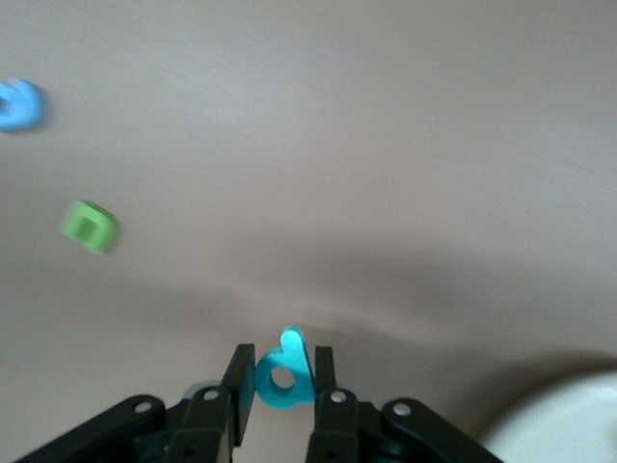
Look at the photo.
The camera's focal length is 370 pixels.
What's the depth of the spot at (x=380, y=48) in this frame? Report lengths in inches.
The camera is 8.1 in from the spot at (x=380, y=48).

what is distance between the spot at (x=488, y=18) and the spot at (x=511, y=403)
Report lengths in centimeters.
It's about 22.8 cm.

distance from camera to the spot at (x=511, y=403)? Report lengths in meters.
That's 0.231 m.

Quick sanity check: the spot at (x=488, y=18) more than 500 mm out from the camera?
no

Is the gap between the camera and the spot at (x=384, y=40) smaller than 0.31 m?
yes

